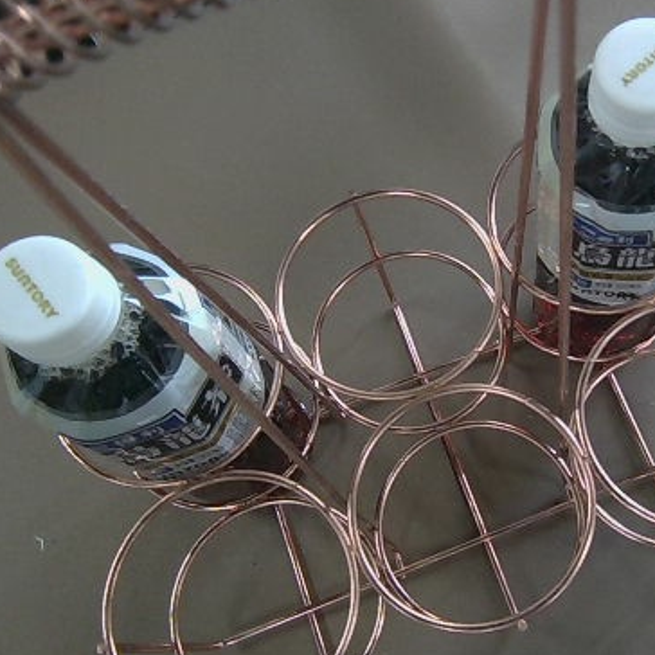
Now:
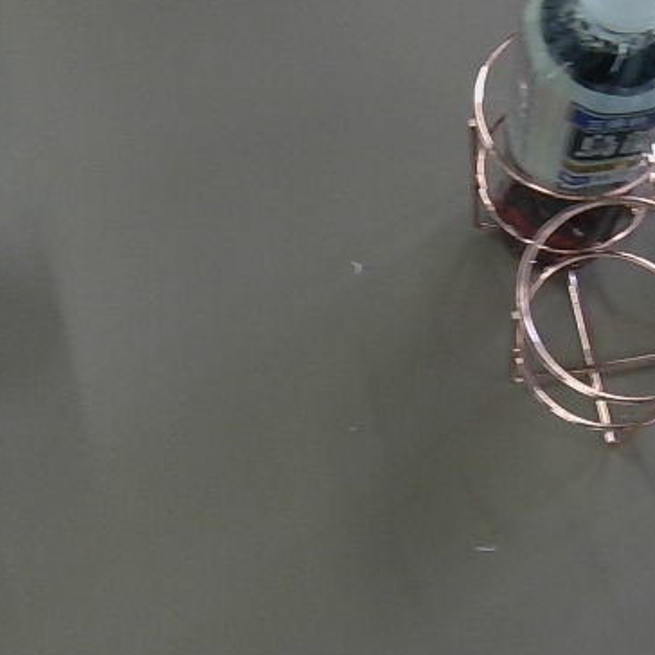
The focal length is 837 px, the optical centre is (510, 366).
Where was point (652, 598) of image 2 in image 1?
out of view
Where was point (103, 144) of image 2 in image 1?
out of view
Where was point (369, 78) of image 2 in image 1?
hidden
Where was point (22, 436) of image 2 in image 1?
out of view
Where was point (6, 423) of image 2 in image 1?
out of view
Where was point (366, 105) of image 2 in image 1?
hidden
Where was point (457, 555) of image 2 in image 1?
out of view
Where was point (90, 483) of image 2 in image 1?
out of view
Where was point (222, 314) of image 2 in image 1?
out of view
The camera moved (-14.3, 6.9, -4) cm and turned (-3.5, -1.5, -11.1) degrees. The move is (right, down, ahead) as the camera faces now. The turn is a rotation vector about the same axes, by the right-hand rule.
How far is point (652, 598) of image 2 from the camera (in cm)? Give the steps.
Match in image 1: out of view, so can't triangulate
Depth ≈ 40.9 cm
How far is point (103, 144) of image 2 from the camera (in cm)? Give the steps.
Match in image 1: out of view, so can't triangulate
Depth ≈ 46.1 cm
